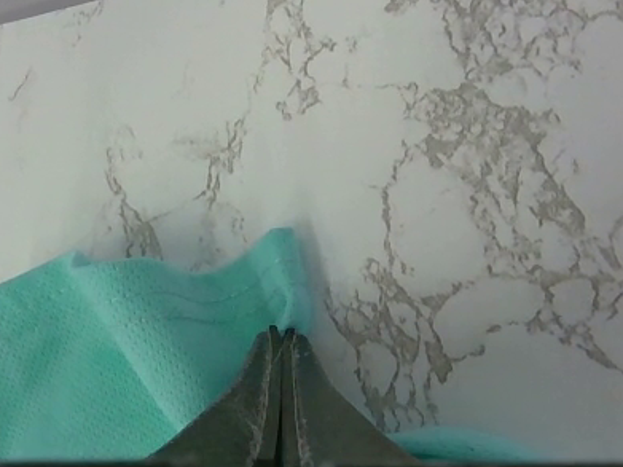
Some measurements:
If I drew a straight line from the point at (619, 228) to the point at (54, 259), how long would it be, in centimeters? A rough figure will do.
16 cm
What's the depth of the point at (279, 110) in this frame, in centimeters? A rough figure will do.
17 cm
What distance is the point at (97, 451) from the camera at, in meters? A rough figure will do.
0.16 m
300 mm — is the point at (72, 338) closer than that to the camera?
Yes
